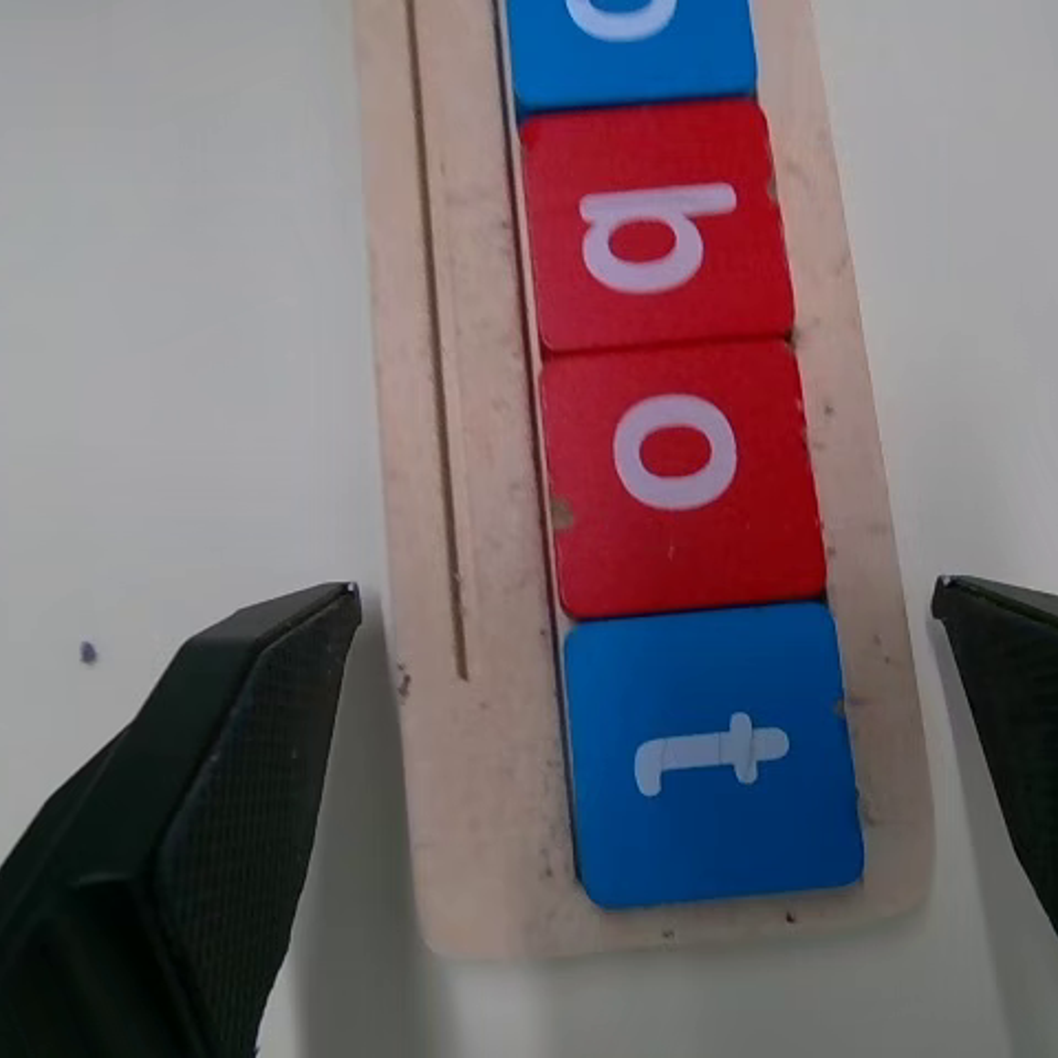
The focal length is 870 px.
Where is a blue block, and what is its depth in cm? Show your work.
Pixel: (673, 825)
Endpoints: (697, 614), (724, 895)
Apparent span = √((724 - 697)² + (895 - 614)²) = 282 px
Physical span ≈ 3.0 cm
Depth = focal length · physical span / apparent span = 870 · 3.0 / 282 = 9.3 cm
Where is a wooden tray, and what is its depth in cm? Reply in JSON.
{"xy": [472, 616], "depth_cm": 9.8}
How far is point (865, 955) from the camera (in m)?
0.102
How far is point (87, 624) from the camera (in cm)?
11.2
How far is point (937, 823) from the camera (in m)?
0.104
